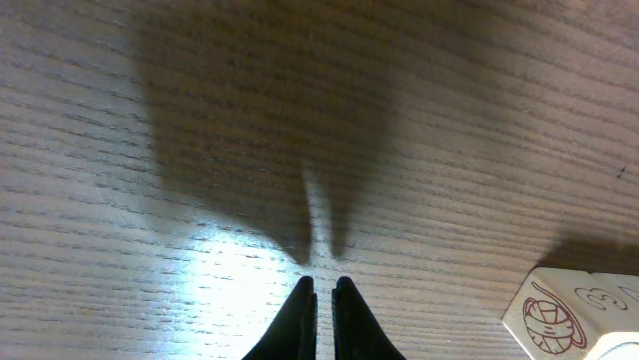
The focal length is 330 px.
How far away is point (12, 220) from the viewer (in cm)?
8.0

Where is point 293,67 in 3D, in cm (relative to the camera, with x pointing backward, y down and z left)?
(-7.7, -2.7, 0.7)

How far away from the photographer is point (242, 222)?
9.2 cm

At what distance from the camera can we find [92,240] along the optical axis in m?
0.09

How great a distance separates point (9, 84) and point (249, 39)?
0.168 feet

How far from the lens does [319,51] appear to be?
77mm

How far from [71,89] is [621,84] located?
147mm

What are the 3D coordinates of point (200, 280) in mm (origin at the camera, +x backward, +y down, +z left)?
(-98, 30, 37)

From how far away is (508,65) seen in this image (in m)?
0.09

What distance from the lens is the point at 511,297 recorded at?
0.13 meters

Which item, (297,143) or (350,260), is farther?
(350,260)

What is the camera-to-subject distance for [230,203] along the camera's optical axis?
0.09 m

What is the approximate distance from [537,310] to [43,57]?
16.2 centimetres

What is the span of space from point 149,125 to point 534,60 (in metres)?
0.10

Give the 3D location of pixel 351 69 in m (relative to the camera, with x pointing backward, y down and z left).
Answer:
(-0.080, -0.027, -0.007)

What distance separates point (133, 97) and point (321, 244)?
64mm

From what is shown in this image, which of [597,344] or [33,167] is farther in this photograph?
[597,344]

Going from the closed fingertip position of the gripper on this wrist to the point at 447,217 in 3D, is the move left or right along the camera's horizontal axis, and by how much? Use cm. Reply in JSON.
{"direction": "right", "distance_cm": 4.2}

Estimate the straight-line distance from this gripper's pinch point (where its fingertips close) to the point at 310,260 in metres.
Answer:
0.01

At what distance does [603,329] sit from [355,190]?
8.6cm

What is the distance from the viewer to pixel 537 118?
96 mm

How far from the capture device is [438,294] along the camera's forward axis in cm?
12.1

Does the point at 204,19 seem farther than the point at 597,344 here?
No

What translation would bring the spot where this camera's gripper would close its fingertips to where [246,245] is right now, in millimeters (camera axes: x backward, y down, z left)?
(-1, -15, 21)

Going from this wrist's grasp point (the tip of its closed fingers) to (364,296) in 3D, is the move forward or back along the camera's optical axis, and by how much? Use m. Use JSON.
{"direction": "forward", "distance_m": 0.019}
